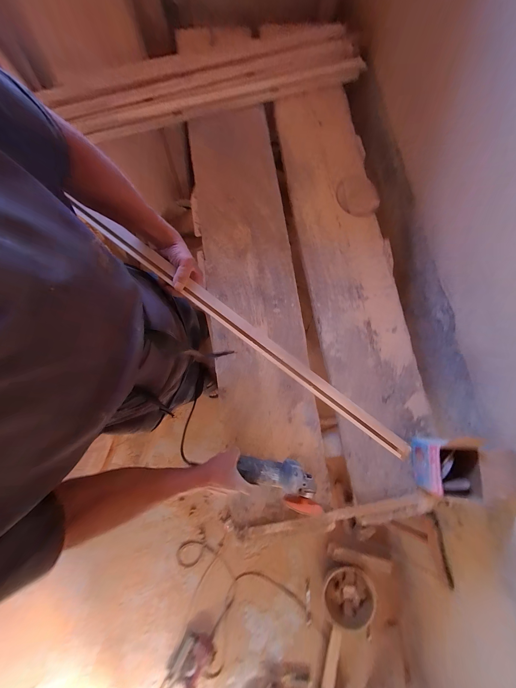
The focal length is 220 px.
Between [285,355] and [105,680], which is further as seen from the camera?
[105,680]

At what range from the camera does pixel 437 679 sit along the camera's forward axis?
971 mm

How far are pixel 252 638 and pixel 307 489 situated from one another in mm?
1412

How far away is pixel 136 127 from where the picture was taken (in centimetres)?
88.5

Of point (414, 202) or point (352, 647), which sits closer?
point (414, 202)

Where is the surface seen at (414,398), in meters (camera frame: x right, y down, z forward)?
(0.506, 0.176, 0.705)

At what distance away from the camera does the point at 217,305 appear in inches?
19.00

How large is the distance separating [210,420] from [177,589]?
2.836ft

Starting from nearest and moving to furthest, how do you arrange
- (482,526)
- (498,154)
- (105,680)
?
(498,154), (482,526), (105,680)

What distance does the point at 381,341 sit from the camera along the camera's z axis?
741 millimetres

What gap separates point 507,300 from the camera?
24.20 inches

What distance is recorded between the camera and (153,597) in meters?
1.153

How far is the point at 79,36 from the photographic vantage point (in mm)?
1047

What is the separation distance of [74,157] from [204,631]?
6.255 ft

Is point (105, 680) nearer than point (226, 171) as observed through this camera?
No

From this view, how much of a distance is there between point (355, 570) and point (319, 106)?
2.294 m

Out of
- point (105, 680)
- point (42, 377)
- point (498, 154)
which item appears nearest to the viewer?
point (42, 377)

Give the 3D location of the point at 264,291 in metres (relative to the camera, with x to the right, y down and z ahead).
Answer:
(0.024, -0.181, 0.752)

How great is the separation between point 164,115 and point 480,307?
1.345 m

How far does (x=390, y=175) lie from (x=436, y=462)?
1.118 metres

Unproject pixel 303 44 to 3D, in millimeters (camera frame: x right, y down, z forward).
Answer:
(195, -1294, 939)

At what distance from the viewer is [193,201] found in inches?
32.46

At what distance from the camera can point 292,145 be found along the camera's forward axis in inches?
41.12
